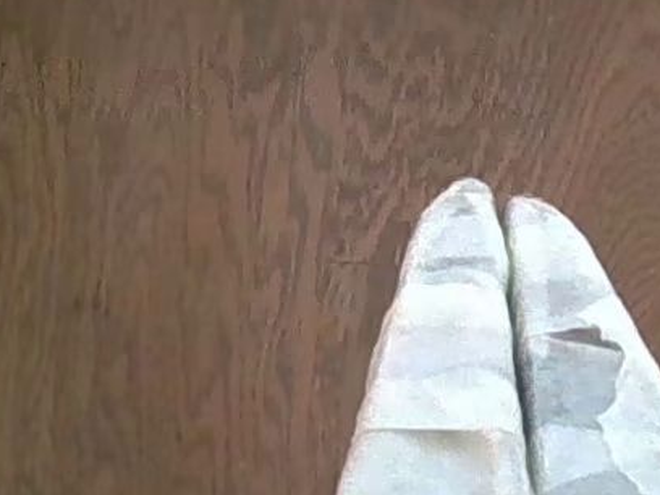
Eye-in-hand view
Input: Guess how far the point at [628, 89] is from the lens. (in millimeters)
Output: 659 mm
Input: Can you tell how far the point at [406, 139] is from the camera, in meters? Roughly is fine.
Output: 0.66 m
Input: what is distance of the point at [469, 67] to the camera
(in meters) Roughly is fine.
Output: 0.67 m
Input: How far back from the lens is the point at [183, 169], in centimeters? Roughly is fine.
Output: 66 cm
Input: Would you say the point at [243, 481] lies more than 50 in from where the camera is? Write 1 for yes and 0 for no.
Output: 0
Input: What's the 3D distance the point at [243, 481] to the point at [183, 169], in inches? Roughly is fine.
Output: 8 in
